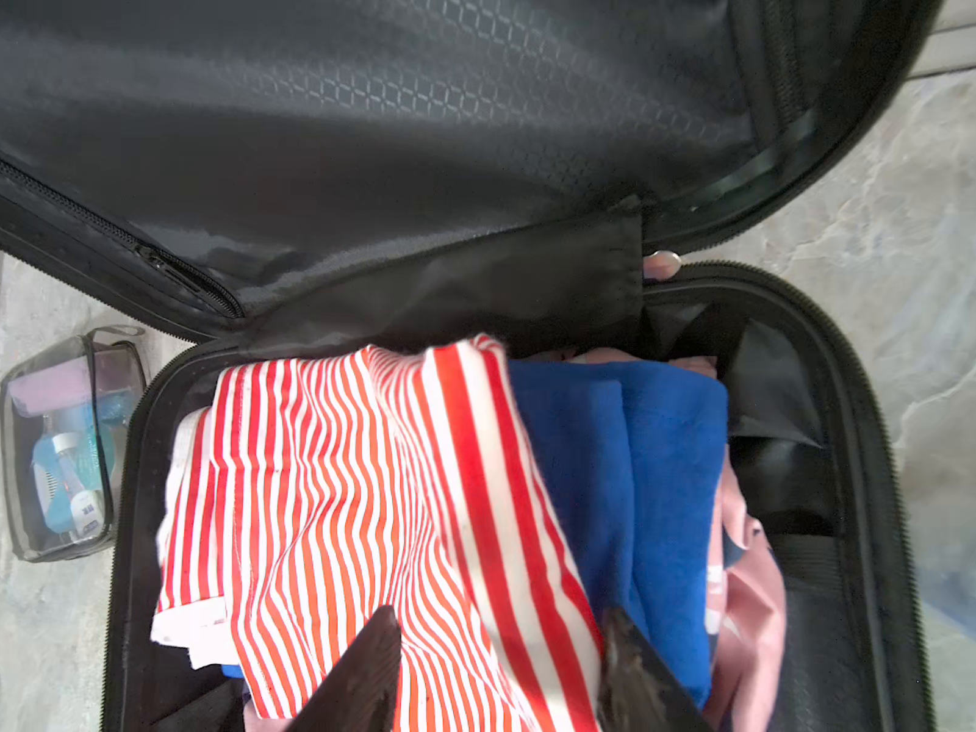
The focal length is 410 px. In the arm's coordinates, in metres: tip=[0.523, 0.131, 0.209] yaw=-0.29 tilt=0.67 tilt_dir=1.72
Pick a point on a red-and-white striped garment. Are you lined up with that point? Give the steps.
Red-and-white striped garment: pixel (358, 494)
Going straight down, the gripper lands at: (577, 510)
Error right in the picture ≈ -0.093 m
Error up in the picture ≈ 0.018 m
Picture right, in the arm's axes = (cos(yaw), sin(yaw)) = (cos(-0.29), sin(-0.29)) = (0.958, -0.286)
Picture up, in the arm's axes = (-sin(yaw), cos(yaw)) = (0.286, 0.958)
Move = error right · picture right + error up · picture up = -0.093 · (0.958, -0.286) + 0.018 · (0.286, 0.958) = (-0.084, 0.044) m
New position = tip + move = (0.523, 0.131) + (-0.084, 0.044) = (0.439, 0.175) m
Distance to move = √((-0.084)² + 0.044²) = 0.095 m
Lined up (within 0.02 m)? 0.095 ≥ 0.02, so no
